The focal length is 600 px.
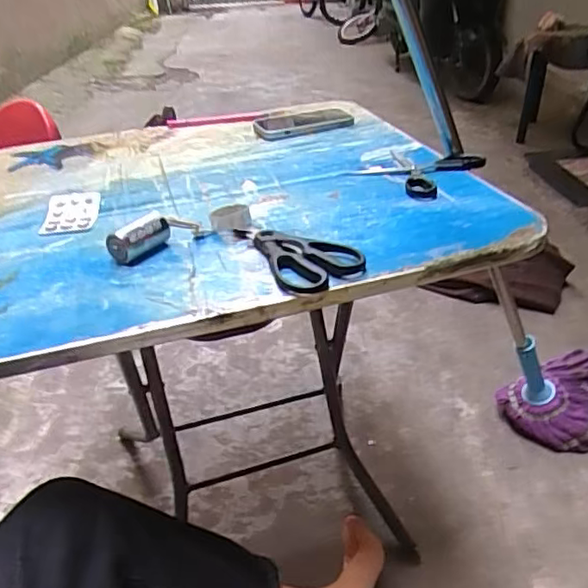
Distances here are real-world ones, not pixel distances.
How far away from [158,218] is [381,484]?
646mm

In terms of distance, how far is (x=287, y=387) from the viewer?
128.8cm

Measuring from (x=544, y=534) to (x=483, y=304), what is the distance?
2.253 feet

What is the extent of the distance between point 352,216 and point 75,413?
33.61 inches

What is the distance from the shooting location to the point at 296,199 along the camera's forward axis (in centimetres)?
69.3

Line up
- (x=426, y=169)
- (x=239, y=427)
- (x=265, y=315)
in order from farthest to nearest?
(x=239, y=427) → (x=426, y=169) → (x=265, y=315)

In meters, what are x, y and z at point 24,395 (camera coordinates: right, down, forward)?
(-0.575, 0.217, 1.298)

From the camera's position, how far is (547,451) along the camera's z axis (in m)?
1.046

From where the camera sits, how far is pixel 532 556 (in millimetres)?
879

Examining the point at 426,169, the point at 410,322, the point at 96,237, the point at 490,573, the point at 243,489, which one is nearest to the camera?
the point at 96,237

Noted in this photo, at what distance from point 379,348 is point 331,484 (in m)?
0.405

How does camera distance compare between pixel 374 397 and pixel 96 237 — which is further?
pixel 374 397

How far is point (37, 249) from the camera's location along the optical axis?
2.026ft

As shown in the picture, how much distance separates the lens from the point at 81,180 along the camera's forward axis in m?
0.790

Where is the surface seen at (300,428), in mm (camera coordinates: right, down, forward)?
(13, 264, 1168)

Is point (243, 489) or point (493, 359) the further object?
point (493, 359)

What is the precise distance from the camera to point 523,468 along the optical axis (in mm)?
1018

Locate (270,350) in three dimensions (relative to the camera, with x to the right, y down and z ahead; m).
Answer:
(-0.055, 0.132, 1.393)

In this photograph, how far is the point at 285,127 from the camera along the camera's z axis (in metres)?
0.912

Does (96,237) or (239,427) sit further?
(239,427)

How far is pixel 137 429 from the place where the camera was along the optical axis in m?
1.171

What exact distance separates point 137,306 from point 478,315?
1118mm

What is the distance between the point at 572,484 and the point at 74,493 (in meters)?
0.802
